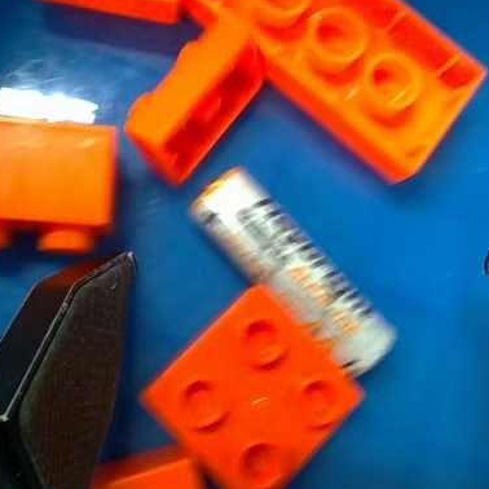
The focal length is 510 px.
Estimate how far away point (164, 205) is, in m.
0.11
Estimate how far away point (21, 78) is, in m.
0.11
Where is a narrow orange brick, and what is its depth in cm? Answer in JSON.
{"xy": [195, 93], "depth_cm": 9.8}
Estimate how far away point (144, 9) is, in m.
0.11
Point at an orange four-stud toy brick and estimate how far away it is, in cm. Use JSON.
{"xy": [254, 393], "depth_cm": 9.3}
